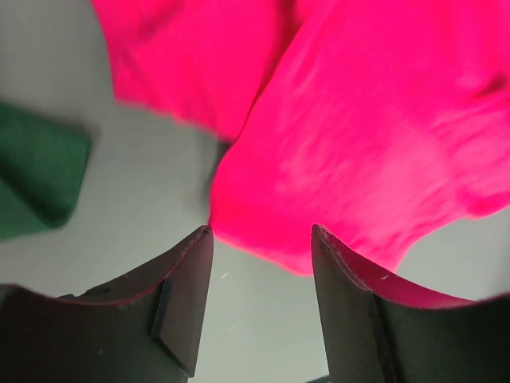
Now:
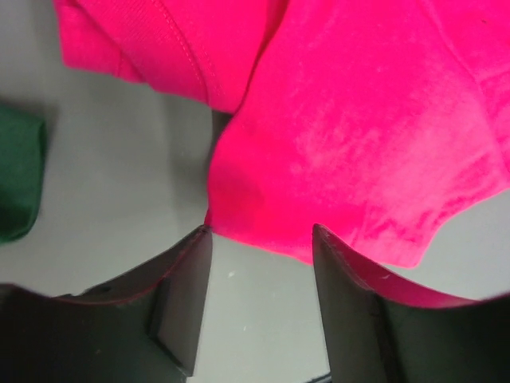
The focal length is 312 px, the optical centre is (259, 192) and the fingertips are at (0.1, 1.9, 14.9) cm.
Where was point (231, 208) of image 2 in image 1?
[230, 217]
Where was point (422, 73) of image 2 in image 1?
[385, 117]
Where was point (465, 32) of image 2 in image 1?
[420, 86]
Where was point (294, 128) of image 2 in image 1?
[282, 155]
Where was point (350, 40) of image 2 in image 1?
[326, 89]
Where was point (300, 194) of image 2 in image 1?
[286, 210]
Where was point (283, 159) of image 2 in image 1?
[272, 179]
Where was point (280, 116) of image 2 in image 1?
[271, 145]
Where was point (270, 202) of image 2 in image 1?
[262, 214]
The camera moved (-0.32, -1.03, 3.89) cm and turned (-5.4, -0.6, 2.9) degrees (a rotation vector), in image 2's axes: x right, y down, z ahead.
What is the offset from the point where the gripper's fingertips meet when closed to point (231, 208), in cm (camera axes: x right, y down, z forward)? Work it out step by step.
In image 1: (230, 217)
Lens distortion: small
With the camera's turn undone = (230, 217) rotated by (5.4, 0.6, -2.9) degrees = (234, 189)
Disparity in y = 189 − 208 = -19 px
Pixels from centre = 189 − 192 = -3 px
Depth = (focal length × move down − pixels from centre × move ahead) / disparity = (312 × (-1.03) − (-3) × 3.89) / (-19) = (-321.36 − (-11.67)) / (-19) = -309.69 / (-19) = 16.3 cm
Right of the camera = (x − centre x) × depth / focal length = (231 − 259) × 16.3 / 312 = -1.5 cm
Down from the camera = (y − centre y) × depth / focal length = (208 − 192) × 16.3 / 312 = 0.8 cm
From the fingertips = (right, down, depth) − fingertips = (-1.5, 0.8, 16.3) − (0.1, 1.9, 14.9) = (-1.6, -1.1, 1.4) cm
Between the fingers? no
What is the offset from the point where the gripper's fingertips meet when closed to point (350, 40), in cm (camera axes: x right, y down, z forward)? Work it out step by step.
In image 1: (326, 89)
Lens distortion: small
With the camera's turn undone = (326, 89) rotated by (5.4, 0.6, -2.9) degrees = (326, 51)
Disparity in x = 326 − 350 = -24 px
Pixels from centre = 326 − 259 = 67 px
Depth = (focal length × move right − pixels from centre × move ahead) / disparity = (312 × (-0.32) − 67 × 3.89) / (-24) = (-99.84 − 260.63) / (-24) = -360.47 / (-24) = 15.0 cm
Right of the camera = (x − centre x) × depth / focal length = (350 − 259) × 15.0 / 312 = 4.4 cm
Down from the camera = (y − centre y) × depth / focal length = (40 − 192) × 15.0 / 312 = -7.3 cm
From the fingertips = (right, down, depth) − fingertips = (4.4, -7.3, 15.0) − (0.1, 1.9, 14.9) = (4.3, -9.2, 0.1) cm
Between the fingers? no
